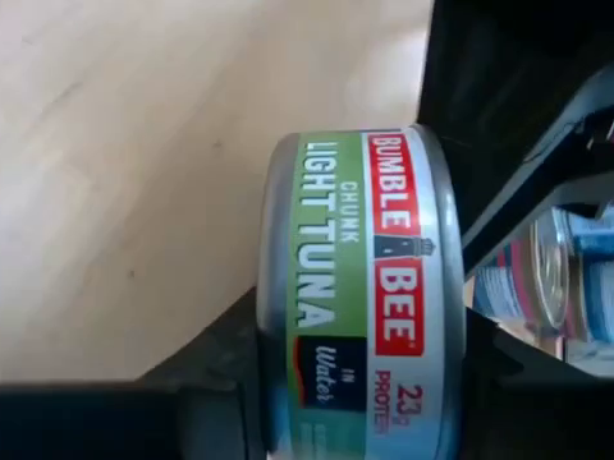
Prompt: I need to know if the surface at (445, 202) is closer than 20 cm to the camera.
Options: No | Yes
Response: Yes

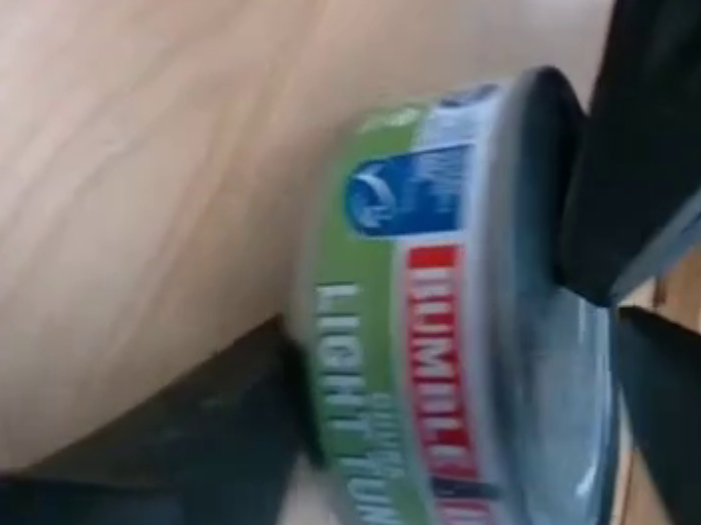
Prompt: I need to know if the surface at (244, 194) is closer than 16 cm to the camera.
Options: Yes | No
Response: Yes

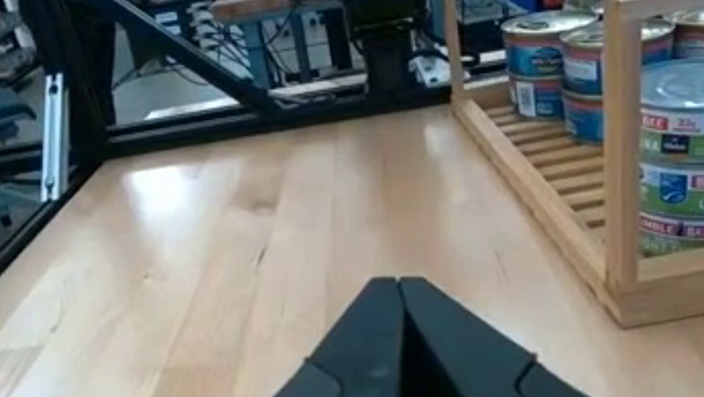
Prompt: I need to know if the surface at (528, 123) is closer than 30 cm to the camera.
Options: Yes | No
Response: No

